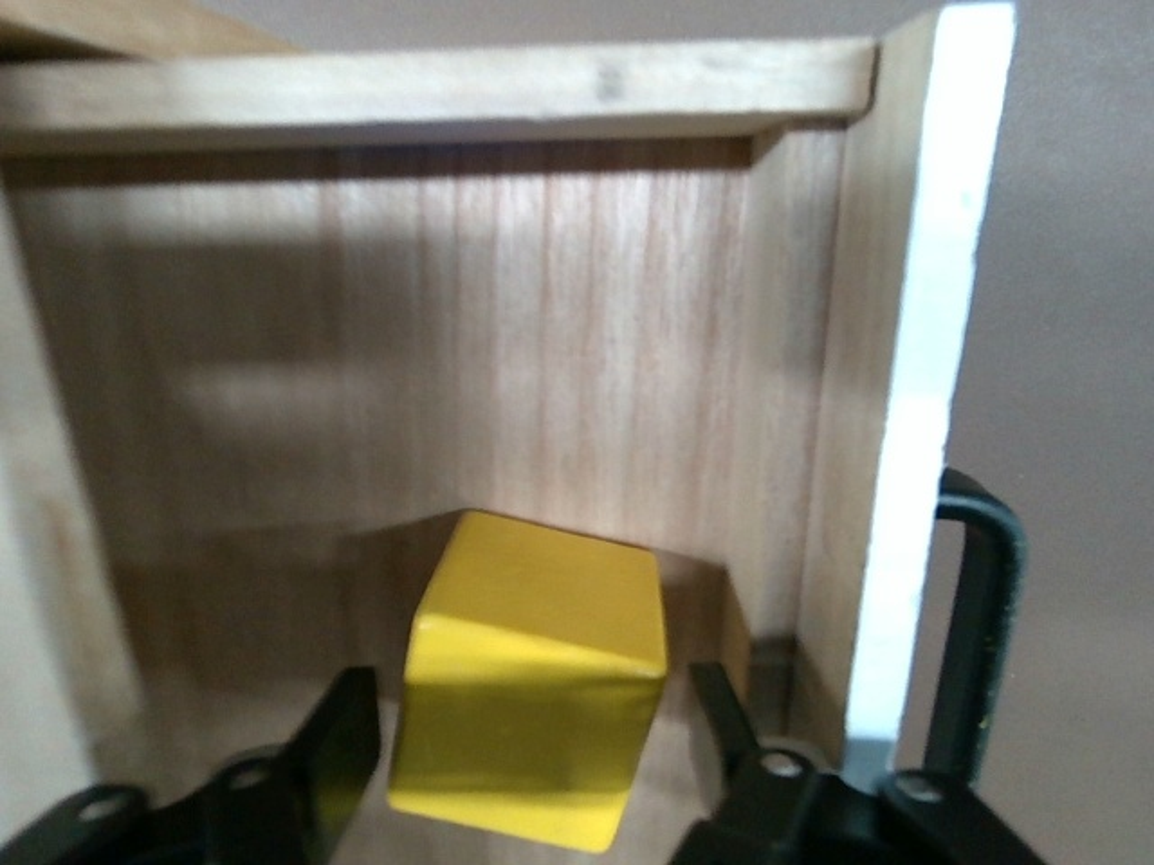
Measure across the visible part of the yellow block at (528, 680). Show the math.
Real size ≈ 4.8 cm
Edges: (409, 654), (655, 709)
Size in the image = √((655 - 409)² + (709 - 654)²) = 252 px
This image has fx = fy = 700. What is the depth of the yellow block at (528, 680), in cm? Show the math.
Distance = focal length · real size / size in the image = 700 · 4.8 / 252 = 13.3 cm
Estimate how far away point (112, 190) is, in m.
0.145
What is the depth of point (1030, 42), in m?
0.238
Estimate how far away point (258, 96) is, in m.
0.101
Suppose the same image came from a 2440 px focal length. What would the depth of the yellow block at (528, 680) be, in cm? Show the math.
Distance = focal length · real size / size in the image = 2440 · 4.8 / 252 = 46.5 cm
